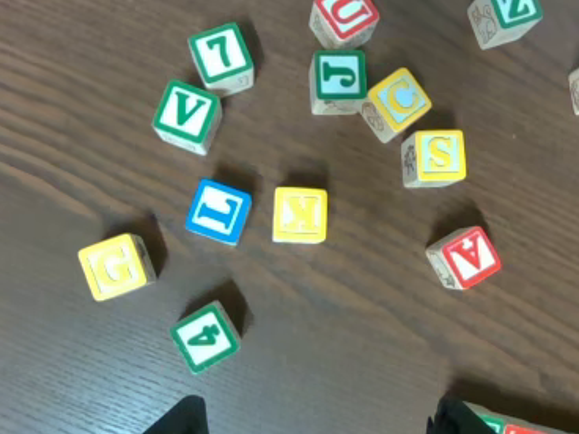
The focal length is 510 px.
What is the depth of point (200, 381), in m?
0.31
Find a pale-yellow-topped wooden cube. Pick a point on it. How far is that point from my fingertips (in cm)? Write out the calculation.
Where the fingertips would meet: at (309, 426), depth ≈ 9.5 cm
Pale-yellow-topped wooden cube: at (397, 104), depth ≈ 30.3 cm
Forward = object depth − fingertip depth = 30.3 − 9.5 = 20.8 cm
Right of the fingertips ≈ 5.0 cm
Down from the fingertips ≈ -11.7 cm
Distance = √(forward² + right² + down²) = √(20.8² + 5.0² + (-11.7)²) = 24.4 cm
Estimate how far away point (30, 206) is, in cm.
30.6
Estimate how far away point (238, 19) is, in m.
0.33
